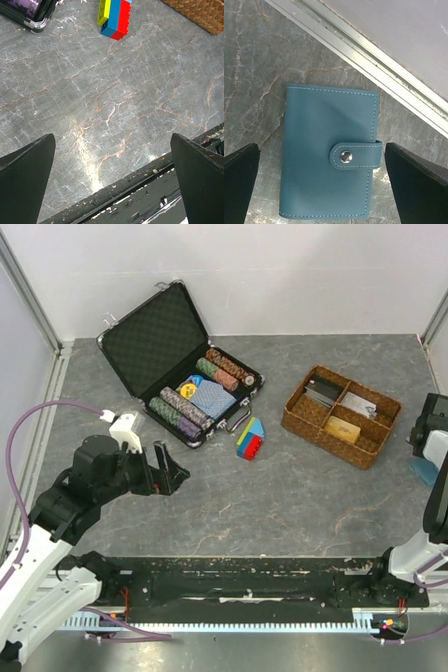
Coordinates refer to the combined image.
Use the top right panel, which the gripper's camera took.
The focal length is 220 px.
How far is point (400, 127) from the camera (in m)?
0.200
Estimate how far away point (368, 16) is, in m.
0.187
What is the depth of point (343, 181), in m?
0.174
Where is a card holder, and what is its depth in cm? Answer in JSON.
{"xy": [328, 152], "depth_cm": 17.0}
